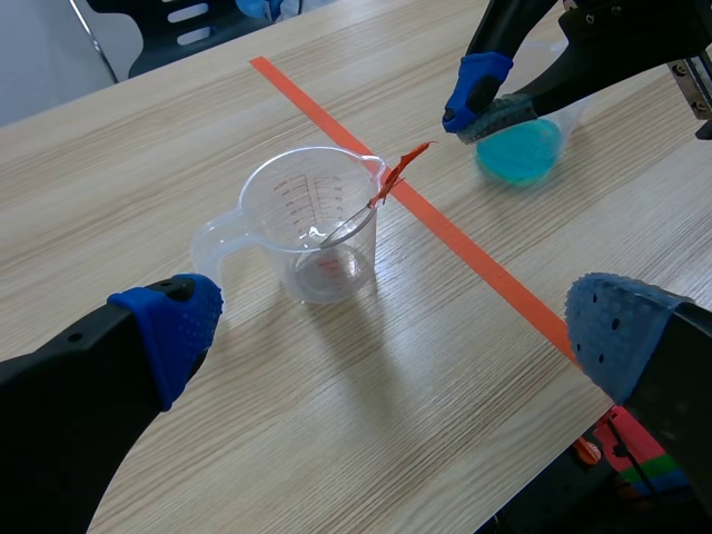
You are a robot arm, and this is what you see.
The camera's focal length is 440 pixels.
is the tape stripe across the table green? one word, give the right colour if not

Orange

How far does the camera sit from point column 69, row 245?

~38.2 centimeters.

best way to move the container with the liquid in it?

keep it upright, move slowly

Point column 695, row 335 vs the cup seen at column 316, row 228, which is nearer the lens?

Point column 695, row 335.

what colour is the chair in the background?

dark, almost black

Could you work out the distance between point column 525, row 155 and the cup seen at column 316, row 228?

~19.5 centimeters.

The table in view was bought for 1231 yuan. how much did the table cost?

The table cost 1231 yuan.

